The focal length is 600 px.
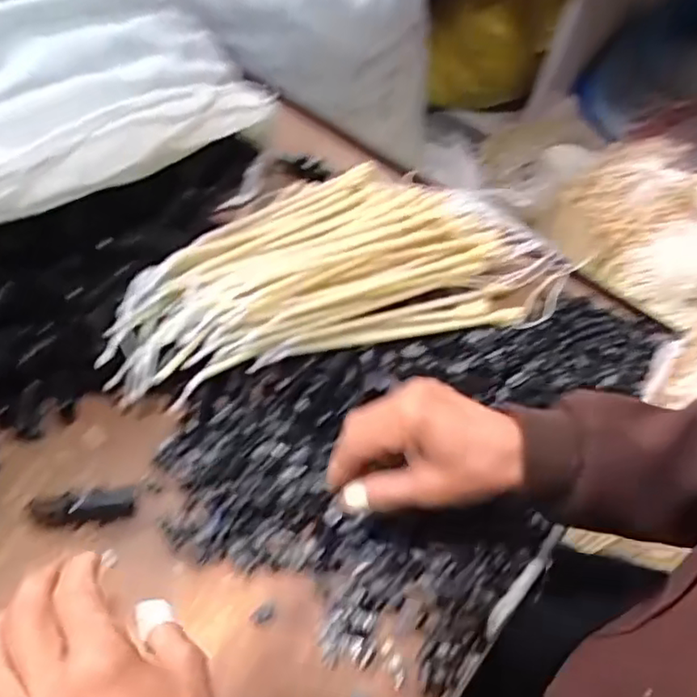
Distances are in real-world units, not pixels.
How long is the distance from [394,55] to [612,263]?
52.0cm

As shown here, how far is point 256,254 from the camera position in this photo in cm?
47.6

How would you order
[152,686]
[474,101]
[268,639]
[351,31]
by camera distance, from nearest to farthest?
1. [152,686]
2. [268,639]
3. [351,31]
4. [474,101]

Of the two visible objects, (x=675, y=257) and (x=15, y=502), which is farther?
(x=675, y=257)

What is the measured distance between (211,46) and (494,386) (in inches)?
15.47

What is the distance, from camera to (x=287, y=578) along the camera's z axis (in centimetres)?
38.8

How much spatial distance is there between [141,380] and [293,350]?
0.11 m

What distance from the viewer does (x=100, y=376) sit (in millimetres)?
437

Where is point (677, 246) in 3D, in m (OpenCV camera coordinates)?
(0.550, -0.171, 1.010)

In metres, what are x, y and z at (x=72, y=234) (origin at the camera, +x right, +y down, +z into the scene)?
(-0.210, -0.087, 0.459)

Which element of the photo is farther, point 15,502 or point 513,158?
point 513,158

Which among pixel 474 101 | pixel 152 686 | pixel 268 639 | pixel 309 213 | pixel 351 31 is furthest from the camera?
pixel 474 101

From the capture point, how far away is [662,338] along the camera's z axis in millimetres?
520

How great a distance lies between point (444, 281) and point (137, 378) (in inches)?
10.05

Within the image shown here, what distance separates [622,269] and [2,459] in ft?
3.21

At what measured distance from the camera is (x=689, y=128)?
61.20 inches

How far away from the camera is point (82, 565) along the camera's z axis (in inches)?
11.48

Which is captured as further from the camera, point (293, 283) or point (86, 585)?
point (293, 283)

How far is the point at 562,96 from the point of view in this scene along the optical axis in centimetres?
161.3

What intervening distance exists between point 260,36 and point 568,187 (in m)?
0.68

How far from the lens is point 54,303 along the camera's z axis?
0.45 m

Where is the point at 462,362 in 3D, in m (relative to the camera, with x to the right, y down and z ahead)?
(0.090, 0.011, 0.475)

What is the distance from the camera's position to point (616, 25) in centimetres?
148.5
